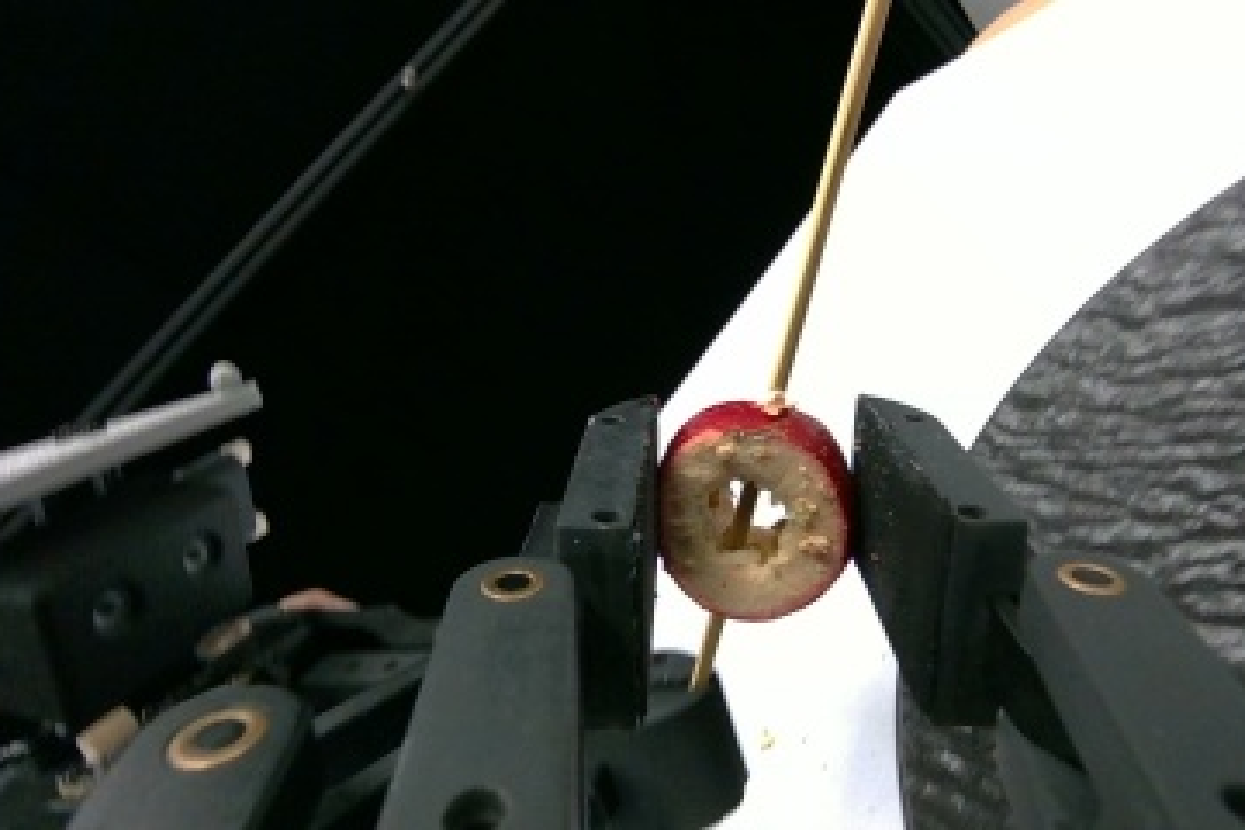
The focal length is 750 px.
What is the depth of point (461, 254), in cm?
120.9
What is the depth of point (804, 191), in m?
1.43
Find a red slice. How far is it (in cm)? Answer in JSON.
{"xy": [741, 444], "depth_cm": 8.8}
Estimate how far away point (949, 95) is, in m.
0.45
